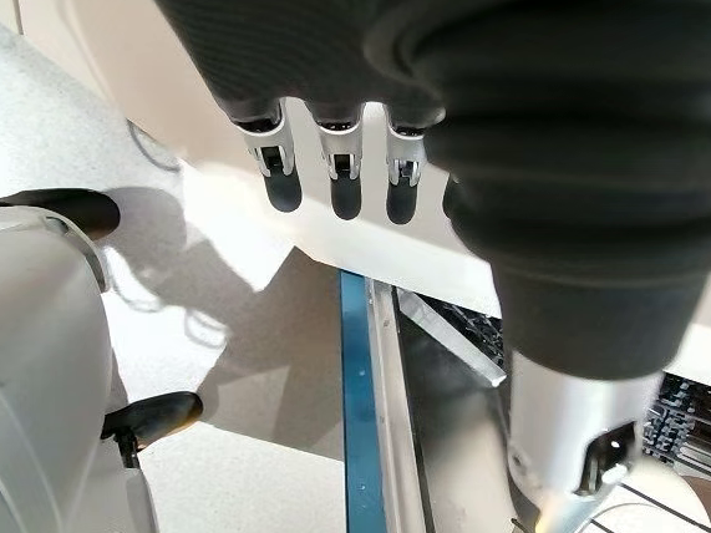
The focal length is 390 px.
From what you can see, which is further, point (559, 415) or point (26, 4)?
point (26, 4)

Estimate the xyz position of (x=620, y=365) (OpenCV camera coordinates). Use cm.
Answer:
(4.4, 1.7, 6.2)

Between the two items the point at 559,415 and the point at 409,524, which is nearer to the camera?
the point at 559,415

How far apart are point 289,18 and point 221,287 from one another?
0.624 metres

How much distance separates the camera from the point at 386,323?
453 millimetres

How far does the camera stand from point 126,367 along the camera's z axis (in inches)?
23.82

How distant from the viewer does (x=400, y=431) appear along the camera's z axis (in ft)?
1.153

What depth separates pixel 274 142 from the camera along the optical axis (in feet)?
0.470

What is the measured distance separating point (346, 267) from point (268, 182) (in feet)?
1.165

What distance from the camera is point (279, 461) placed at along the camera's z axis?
75.4 cm

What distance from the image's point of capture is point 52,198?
509 mm

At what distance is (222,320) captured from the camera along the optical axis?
0.658 m

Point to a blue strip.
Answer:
(356,452)

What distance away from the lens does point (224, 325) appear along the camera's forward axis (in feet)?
2.172

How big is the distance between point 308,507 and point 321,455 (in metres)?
0.125

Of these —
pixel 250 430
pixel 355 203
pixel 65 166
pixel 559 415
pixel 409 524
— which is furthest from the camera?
pixel 250 430

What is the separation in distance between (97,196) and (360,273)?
36.5cm

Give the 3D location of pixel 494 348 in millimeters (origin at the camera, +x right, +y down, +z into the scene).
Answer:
(270, 158, 734)
